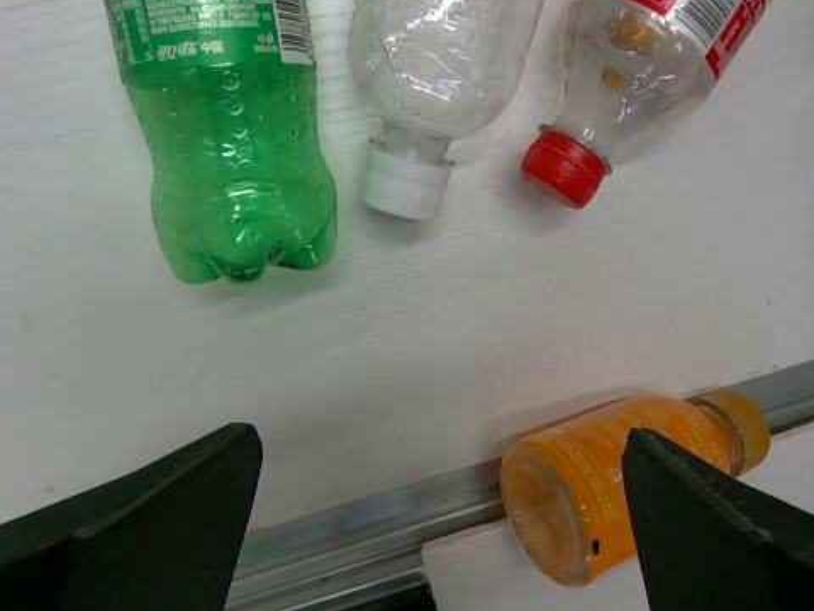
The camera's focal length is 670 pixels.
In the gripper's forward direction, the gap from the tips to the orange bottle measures 42 millimetres.
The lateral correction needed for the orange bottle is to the right.
